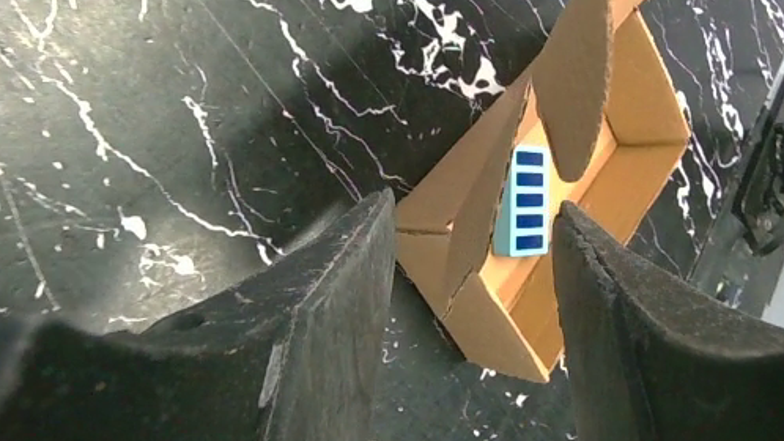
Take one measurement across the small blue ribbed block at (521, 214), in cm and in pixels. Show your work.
Actual size ≈ 5.7 cm
Edges: (521, 145), (521, 255)
Size in the image = 255 − 145 = 110 px
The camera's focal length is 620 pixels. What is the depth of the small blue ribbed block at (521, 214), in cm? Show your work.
Distance from the camera = focal length × actual size ÷ size in the image = 620 × 5.7 ÷ 110 = 32.1 cm
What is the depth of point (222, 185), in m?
0.231
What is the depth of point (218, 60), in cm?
23.2
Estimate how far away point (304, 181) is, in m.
0.254
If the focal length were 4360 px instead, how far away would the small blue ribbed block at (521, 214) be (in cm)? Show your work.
Distance from the camera = focal length × actual size ÷ size in the image = 4360 × 5.7 ÷ 110 = 225.9 cm
